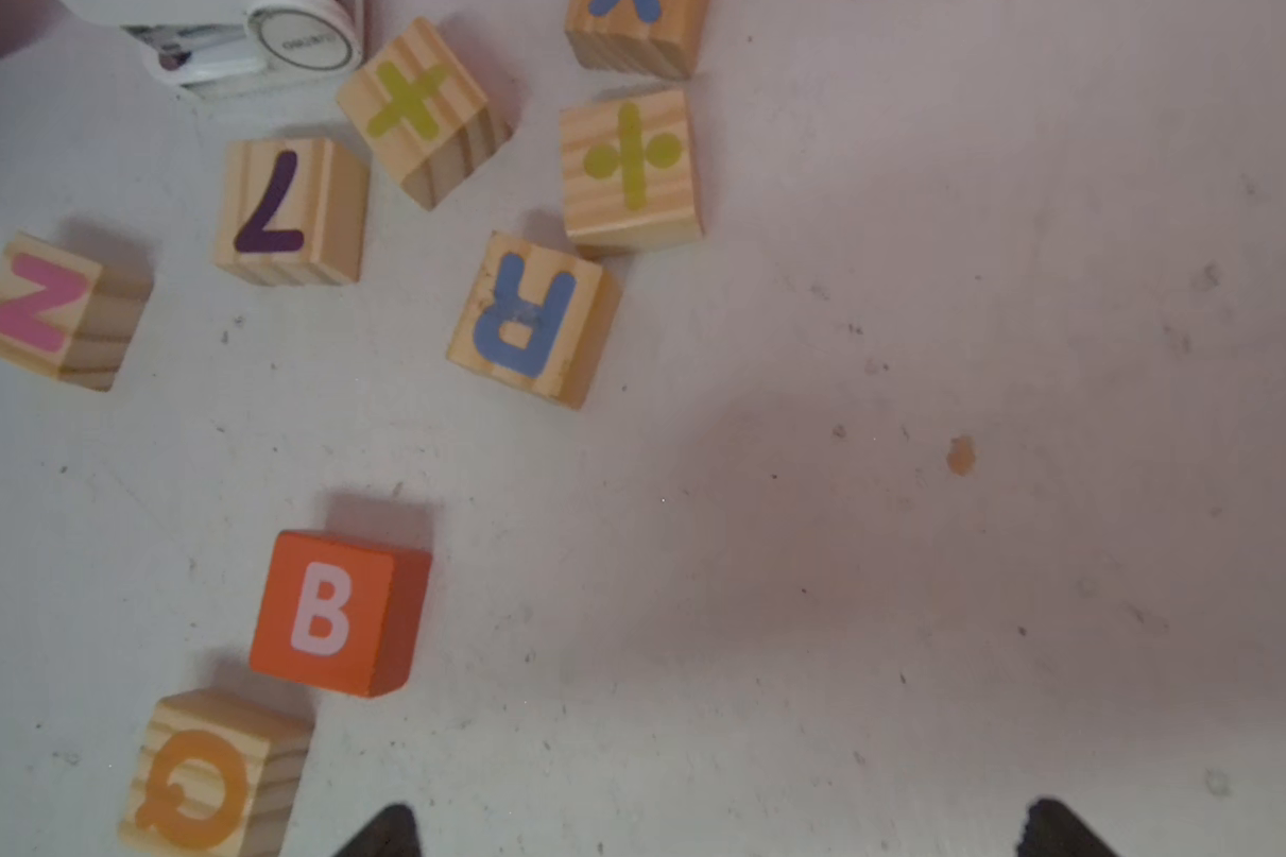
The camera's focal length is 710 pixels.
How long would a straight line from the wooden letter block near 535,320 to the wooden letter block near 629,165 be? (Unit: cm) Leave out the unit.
4.0
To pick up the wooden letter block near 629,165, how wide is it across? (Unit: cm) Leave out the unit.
3.1
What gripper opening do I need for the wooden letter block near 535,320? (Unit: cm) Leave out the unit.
3.2
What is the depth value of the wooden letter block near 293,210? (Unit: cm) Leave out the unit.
17.4
